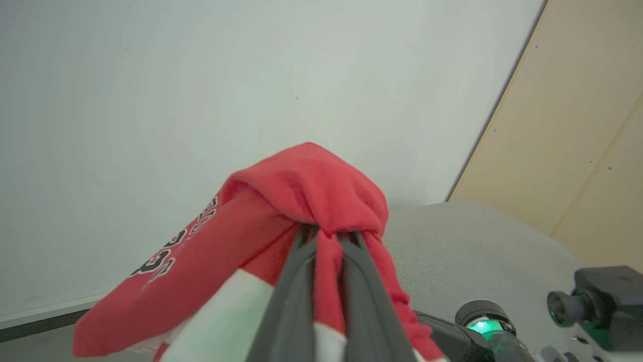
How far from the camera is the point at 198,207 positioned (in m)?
0.607

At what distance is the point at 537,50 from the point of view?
1.086 m

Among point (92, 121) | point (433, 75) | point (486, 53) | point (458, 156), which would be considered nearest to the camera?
point (92, 121)

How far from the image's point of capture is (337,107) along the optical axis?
0.733m

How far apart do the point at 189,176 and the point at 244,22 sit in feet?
1.149

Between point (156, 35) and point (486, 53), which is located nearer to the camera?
point (156, 35)

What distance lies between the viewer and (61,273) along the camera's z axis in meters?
0.475

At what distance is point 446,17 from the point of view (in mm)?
835

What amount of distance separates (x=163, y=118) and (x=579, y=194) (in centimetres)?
171.0

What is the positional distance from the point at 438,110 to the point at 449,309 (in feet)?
2.947

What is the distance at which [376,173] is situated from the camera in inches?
39.71

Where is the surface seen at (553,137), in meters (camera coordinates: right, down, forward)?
(1.138, -0.270, 1.159)

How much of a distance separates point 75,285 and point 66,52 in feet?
1.535

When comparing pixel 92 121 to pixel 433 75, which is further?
pixel 433 75

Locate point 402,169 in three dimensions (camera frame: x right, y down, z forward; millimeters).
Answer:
(364, -103, 1116)

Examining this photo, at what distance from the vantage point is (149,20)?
1.296 feet

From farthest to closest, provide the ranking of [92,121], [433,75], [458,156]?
[458,156], [433,75], [92,121]

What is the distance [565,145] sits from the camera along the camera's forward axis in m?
1.118

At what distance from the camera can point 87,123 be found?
0.405 m

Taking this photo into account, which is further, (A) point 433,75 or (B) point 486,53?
(B) point 486,53

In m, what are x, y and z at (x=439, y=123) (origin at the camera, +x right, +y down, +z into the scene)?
(0.550, -0.320, 1.138)

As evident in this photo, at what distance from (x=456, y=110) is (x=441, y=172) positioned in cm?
36.5

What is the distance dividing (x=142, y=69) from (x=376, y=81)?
627 mm
